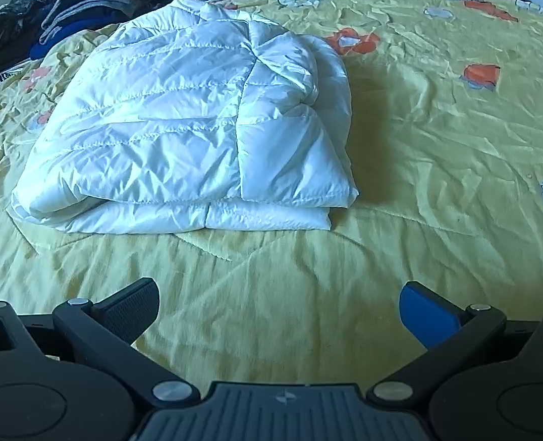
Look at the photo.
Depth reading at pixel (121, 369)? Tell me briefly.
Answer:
The distance from the camera to pixel (121, 369) is 65 mm.
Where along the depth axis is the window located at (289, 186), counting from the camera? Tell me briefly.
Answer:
I'd need a view that shows the window, and this one doesn't.
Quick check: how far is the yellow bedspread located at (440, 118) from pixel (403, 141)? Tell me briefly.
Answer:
As the crow flies, the yellow bedspread located at (440, 118) to pixel (403, 141) is 63 mm.
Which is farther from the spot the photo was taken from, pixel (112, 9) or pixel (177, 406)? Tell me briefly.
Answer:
Of pixel (112, 9) and pixel (177, 406), the more distant from the viewpoint is pixel (112, 9).
